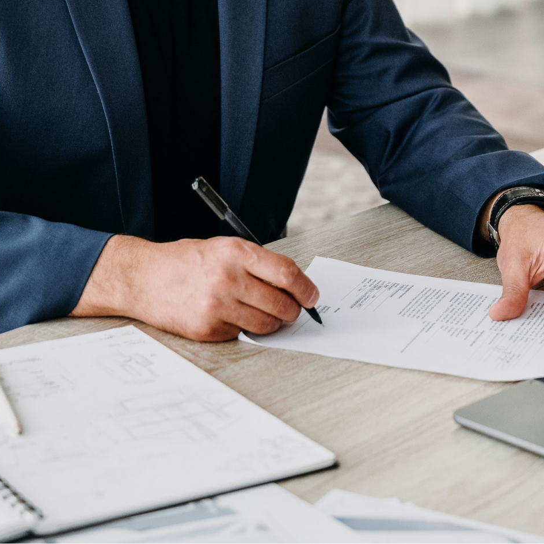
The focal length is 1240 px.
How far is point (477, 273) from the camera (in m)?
1.012
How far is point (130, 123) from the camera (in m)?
1.087
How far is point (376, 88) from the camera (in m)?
1.232
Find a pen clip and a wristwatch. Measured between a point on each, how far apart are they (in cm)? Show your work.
Pen clip: pixel (210, 197), depth ≈ 94.7 cm
Wristwatch: pixel (527, 198), depth ≈ 105.0 cm
Offset across the image ≈ 25.6 cm
Depth offset = 105.0 − 94.7 = 10.3 cm
Total distance = √(offset across the image² + depth offset²) = √(25.6² + 10.3²) = 27.6 cm
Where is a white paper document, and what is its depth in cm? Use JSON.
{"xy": [442, 326], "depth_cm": 91.0}
